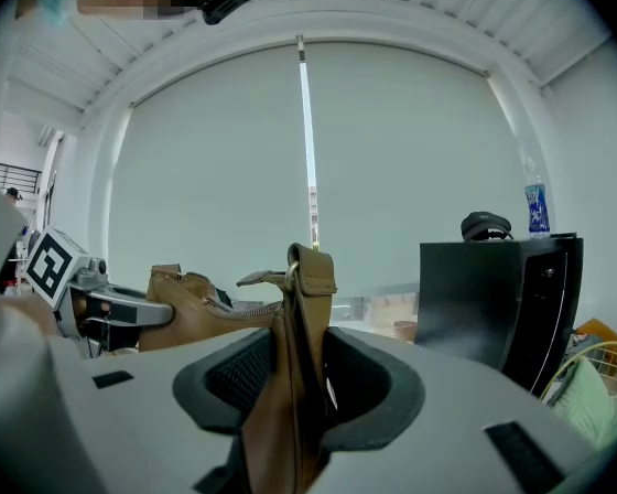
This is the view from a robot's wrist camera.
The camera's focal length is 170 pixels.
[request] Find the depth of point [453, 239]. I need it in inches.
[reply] Point [453, 239] sits about 29.6 inches away.
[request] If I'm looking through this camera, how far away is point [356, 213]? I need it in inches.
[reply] Somewhere near 31.0 inches.
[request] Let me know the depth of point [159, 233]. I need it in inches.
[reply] That's 34.8 inches.
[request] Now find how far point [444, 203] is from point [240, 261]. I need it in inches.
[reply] That's roughly 45.3 inches.
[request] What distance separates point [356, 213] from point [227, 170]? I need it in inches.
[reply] approx 29.4 inches
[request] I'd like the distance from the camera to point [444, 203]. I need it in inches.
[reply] Roughly 29.6 inches from the viewpoint.
